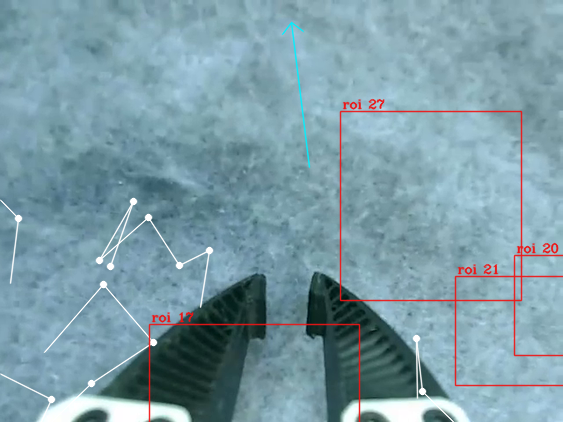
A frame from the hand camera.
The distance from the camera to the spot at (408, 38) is 0.133 m.
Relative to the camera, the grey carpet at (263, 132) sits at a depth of 0.121 m.
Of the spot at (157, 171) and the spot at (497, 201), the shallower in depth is the spot at (157, 171).
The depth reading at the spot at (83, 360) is 0.115 m.
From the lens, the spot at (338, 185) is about 0.126 m away.
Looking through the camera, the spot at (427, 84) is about 0.134 m away.
